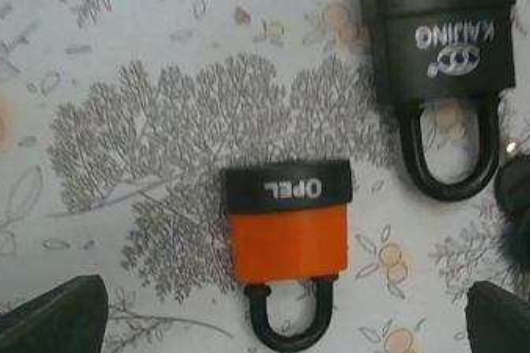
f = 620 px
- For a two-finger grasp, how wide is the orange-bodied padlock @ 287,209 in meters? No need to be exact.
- approx. 0.04 meters
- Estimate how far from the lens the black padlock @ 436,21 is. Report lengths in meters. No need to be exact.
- approx. 0.22 meters
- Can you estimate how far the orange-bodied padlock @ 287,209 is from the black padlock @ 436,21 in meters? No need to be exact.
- approx. 0.09 meters
